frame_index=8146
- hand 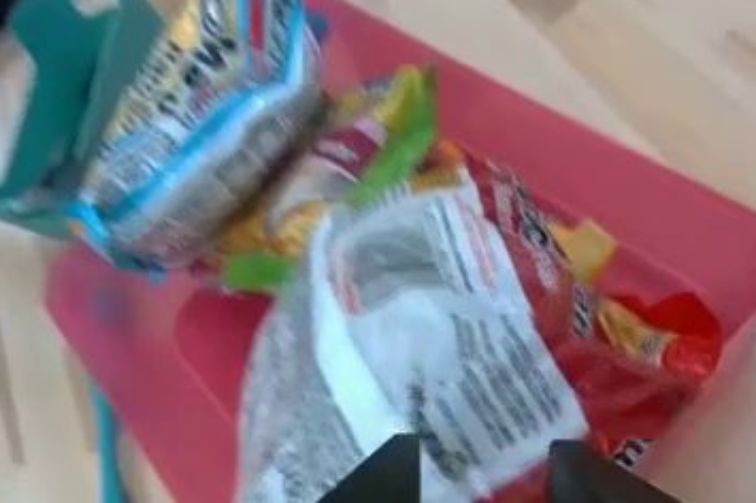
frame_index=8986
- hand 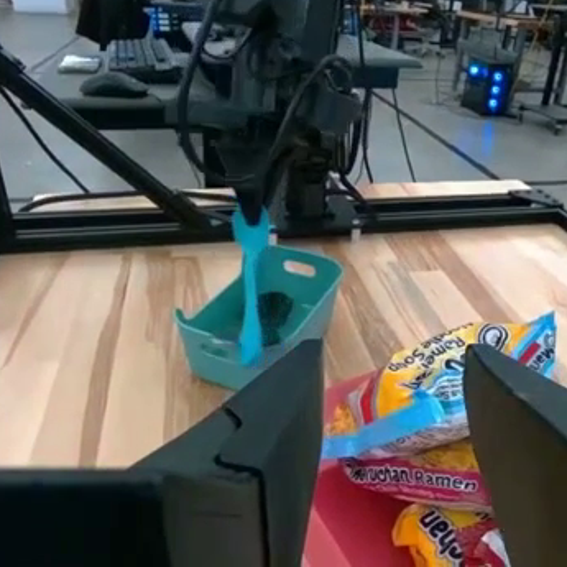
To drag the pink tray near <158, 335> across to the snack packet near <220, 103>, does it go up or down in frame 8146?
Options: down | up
up
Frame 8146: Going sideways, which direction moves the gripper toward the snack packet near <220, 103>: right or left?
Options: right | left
left
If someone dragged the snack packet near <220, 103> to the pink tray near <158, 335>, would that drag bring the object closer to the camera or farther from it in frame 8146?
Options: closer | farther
farther
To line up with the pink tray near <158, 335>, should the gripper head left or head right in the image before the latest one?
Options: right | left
left
